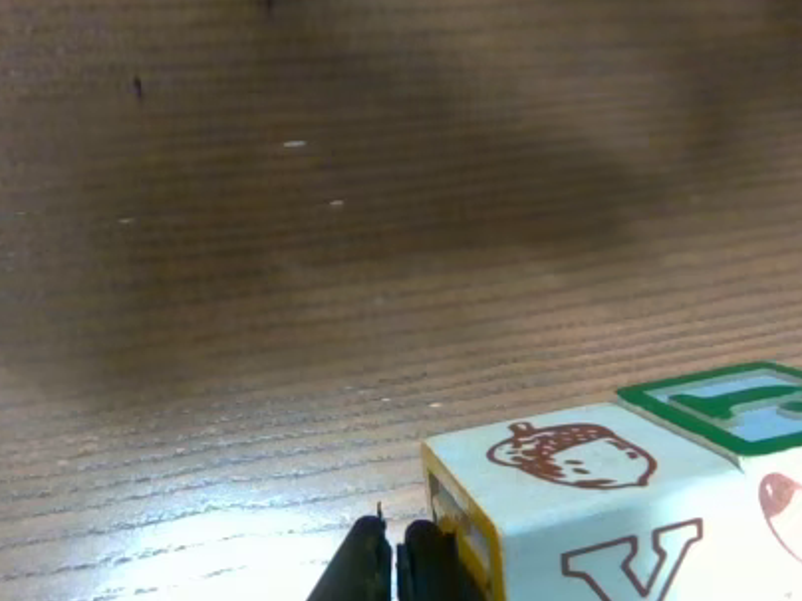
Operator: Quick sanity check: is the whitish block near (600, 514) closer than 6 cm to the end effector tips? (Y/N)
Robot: Y
